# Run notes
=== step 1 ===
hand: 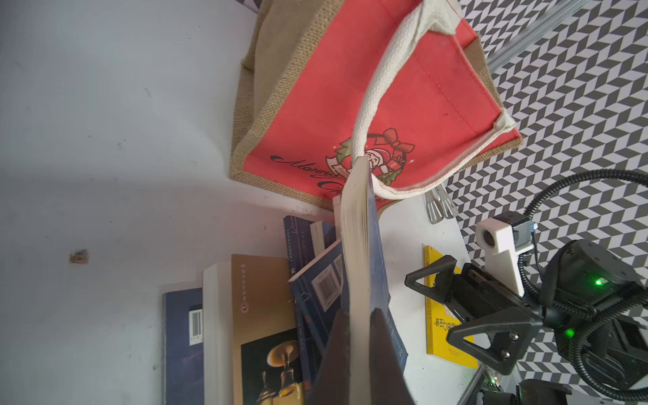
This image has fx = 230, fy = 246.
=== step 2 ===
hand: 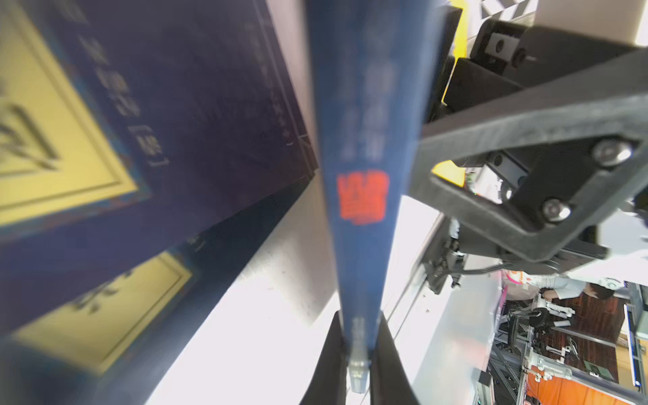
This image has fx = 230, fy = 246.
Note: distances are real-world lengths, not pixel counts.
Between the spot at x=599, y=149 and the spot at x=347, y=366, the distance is 9.7cm.
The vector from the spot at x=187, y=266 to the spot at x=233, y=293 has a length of 2.8cm.
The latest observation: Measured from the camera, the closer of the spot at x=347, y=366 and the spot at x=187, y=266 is the spot at x=347, y=366.
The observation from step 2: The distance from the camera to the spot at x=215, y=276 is 11.7cm.
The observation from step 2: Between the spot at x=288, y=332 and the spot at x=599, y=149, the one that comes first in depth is the spot at x=599, y=149.
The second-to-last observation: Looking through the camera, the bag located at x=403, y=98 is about 20.0cm away.
